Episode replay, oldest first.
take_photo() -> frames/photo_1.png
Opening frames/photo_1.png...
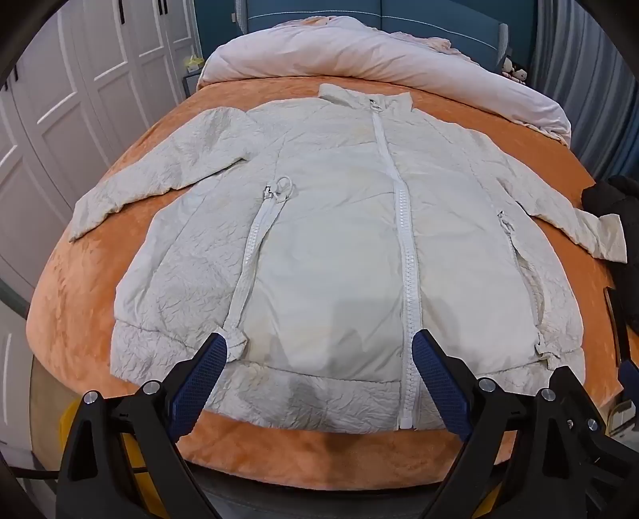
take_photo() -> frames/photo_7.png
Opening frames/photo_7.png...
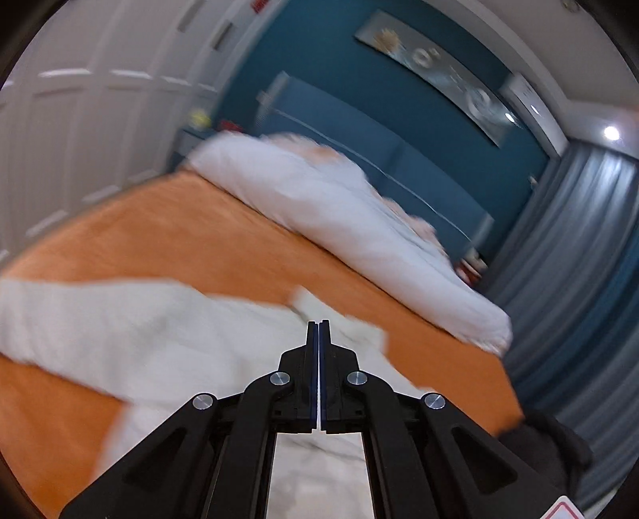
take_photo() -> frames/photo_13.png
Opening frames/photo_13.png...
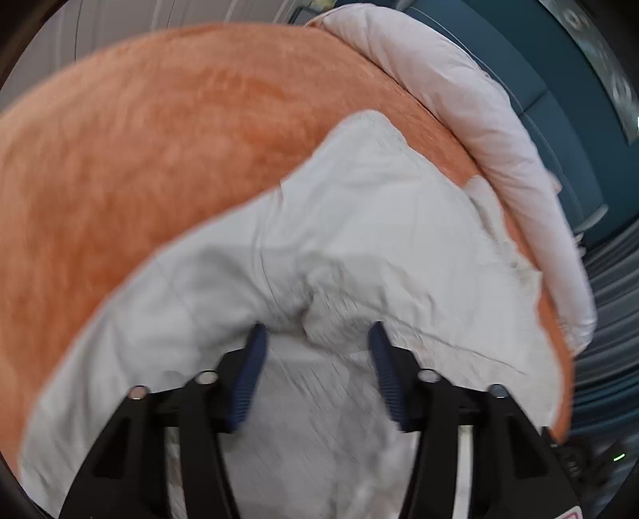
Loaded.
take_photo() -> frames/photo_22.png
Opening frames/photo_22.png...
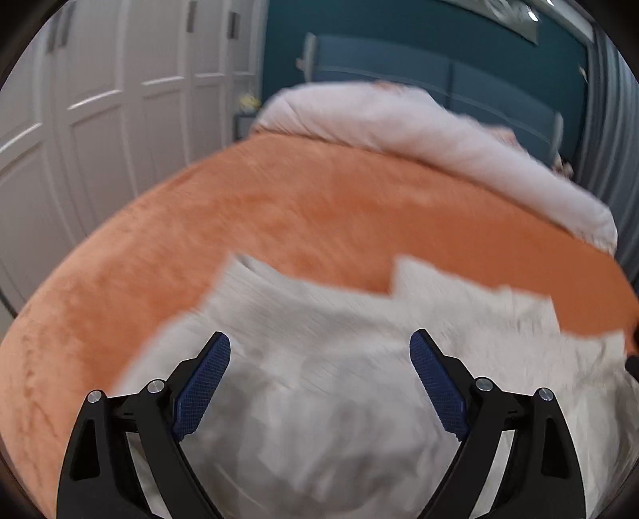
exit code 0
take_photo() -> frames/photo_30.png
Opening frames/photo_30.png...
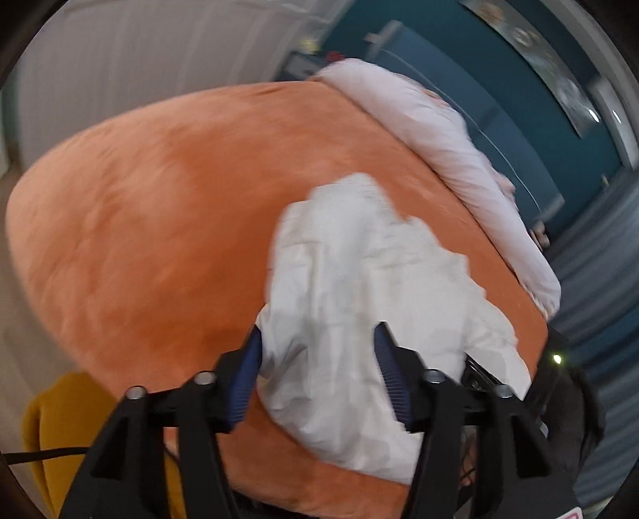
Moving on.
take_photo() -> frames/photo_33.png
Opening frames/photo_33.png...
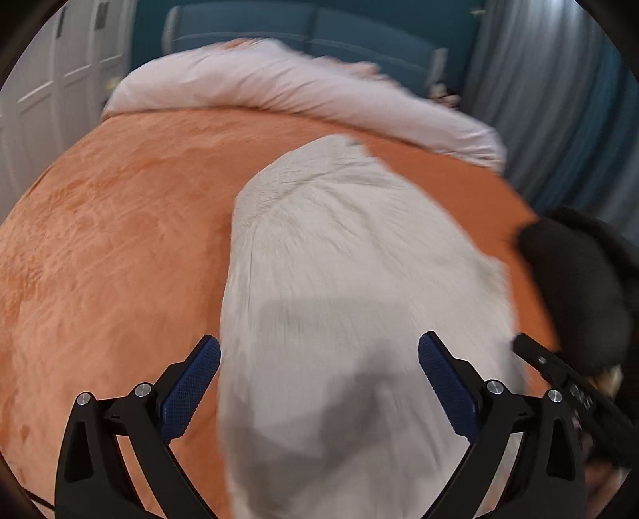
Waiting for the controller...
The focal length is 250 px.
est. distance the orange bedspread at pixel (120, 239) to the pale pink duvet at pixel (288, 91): 681 millimetres
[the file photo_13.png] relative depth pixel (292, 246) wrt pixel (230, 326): 20 millimetres
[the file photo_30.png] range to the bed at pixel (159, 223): 204 millimetres
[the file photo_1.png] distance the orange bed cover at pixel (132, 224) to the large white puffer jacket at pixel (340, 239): 322 millimetres
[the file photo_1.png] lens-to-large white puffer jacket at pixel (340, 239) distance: 241 millimetres
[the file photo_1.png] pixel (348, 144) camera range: 375 millimetres
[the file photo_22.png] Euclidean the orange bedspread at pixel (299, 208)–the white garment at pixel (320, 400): 312 millimetres
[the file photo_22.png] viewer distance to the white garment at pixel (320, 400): 160 millimetres
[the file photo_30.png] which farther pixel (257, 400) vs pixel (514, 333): pixel (514, 333)
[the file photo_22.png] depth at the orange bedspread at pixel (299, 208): 402 millimetres
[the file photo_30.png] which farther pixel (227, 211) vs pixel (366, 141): pixel (366, 141)
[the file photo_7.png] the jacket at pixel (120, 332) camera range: 269 millimetres
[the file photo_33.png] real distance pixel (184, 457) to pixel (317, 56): 1830 millimetres
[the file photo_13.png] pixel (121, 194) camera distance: 108 millimetres
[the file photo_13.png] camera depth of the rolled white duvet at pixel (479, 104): 447 millimetres
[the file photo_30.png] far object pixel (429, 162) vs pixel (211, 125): pixel (429, 162)
